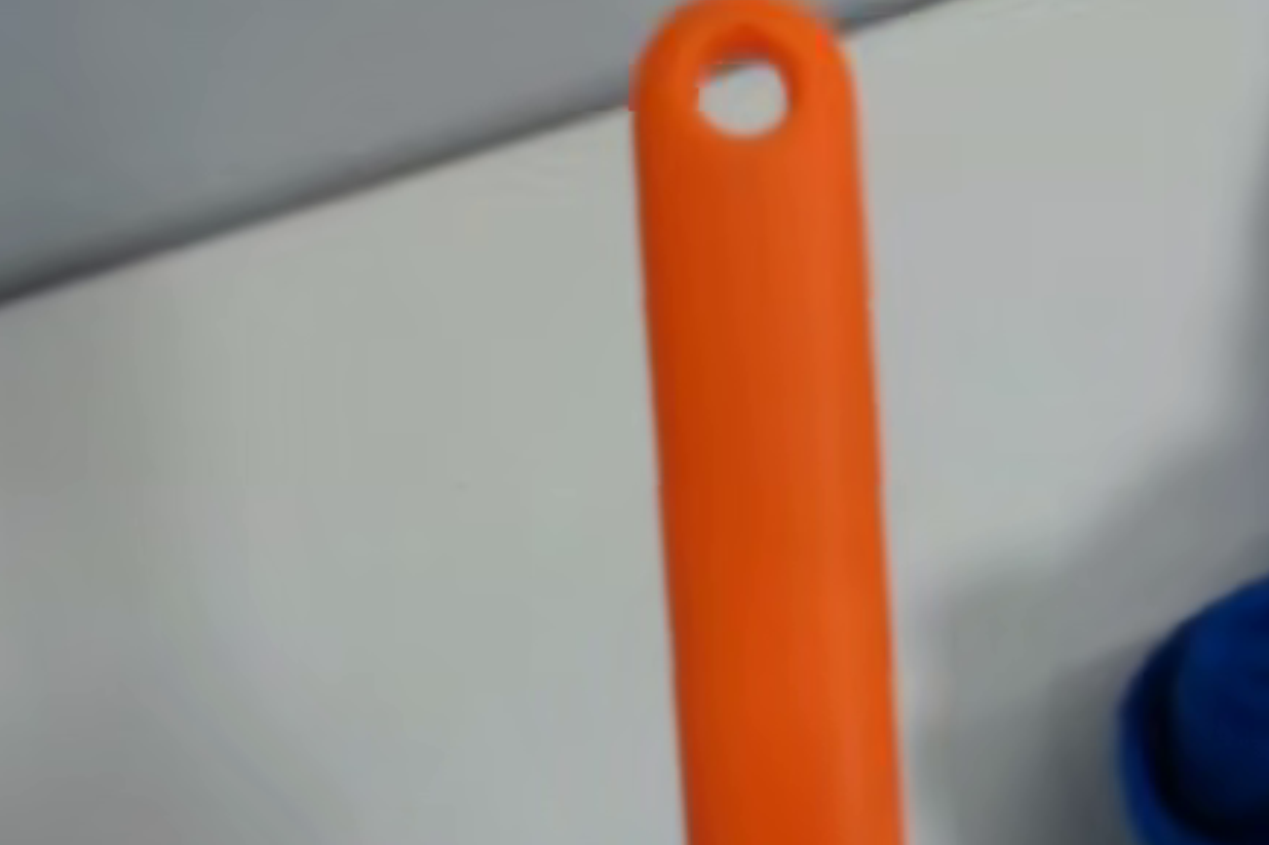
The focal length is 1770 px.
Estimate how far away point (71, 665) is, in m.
0.20
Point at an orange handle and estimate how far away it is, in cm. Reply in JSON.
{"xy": [752, 223], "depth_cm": 10.0}
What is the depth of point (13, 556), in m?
0.20
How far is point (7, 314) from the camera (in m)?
0.20
